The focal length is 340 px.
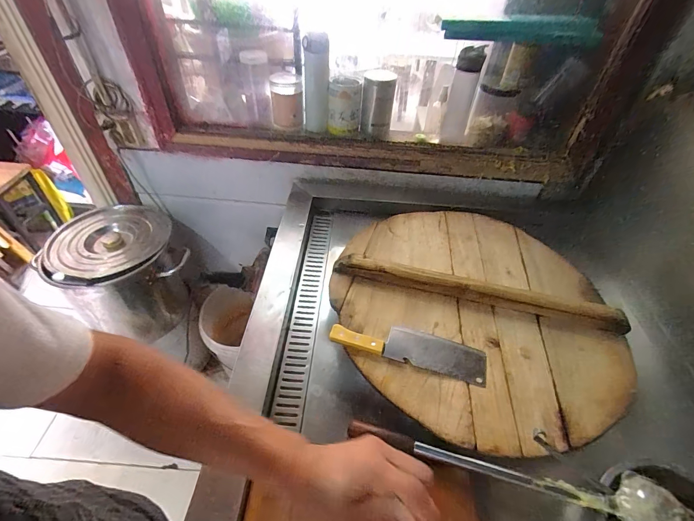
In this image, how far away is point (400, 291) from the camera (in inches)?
27.39

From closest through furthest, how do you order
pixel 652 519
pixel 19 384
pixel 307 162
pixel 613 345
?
1. pixel 19 384
2. pixel 652 519
3. pixel 613 345
4. pixel 307 162

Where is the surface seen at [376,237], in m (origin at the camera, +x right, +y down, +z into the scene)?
(0.071, -0.056, 0.821)

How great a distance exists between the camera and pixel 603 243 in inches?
36.29

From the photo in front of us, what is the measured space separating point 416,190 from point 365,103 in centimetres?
28.6

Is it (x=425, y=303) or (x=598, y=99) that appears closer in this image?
(x=425, y=303)

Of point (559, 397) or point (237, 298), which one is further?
point (237, 298)

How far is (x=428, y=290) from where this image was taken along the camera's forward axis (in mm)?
688

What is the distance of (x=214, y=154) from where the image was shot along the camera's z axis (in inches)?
38.53

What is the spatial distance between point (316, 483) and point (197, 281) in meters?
1.111

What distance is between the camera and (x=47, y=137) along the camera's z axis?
198.1 centimetres

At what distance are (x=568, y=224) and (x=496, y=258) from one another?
13.48 inches

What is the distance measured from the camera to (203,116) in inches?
37.56

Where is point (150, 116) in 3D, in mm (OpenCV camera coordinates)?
(-525, -385, 918)

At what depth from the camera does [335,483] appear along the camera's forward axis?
28.1cm

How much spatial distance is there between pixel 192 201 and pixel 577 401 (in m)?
1.107

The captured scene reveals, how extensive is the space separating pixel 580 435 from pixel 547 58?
772mm

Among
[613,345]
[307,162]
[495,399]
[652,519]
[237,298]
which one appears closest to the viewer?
[652,519]

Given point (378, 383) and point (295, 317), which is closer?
point (378, 383)

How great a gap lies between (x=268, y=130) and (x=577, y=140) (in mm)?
807

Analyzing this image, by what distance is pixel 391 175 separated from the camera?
0.974 m

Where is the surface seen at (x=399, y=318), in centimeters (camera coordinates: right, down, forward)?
(9.8, 11.0, 64.5)

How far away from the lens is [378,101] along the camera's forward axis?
91.6 cm
